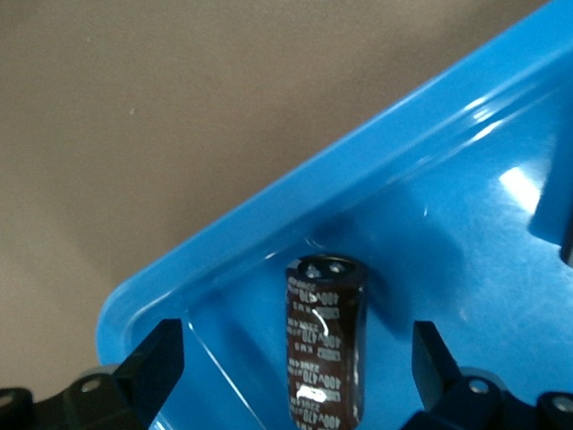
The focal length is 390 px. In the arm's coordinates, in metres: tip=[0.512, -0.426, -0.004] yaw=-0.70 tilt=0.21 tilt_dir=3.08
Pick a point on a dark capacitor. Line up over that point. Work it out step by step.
Dark capacitor: pixel (327, 341)
Where the gripper would land: (297, 342)
Gap right in the image ≈ 0.017 m
Gap up in the image ≈ 0.020 m
Image right, in the arm's axes = (cos(yaw), sin(yaw)) = (cos(-0.70), sin(-0.70)) = (0.765, -0.644)
Image up, in the arm's axes = (-sin(yaw), cos(yaw)) = (0.644, 0.765)
Move = gap right × image right + gap up × image up = 0.017 × (0.765, -0.644) + 0.020 × (0.644, 0.765) = (0.026, 0.004) m
Target = tip + move = (0.512, -0.426) + (0.026, 0.004) = (0.538, -0.422) m
Length of the move = √(0.026² + 0.004²) = 0.026 m
Lined up before moving (within 0.02 m)? 0.026 ≥ 0.02, so no
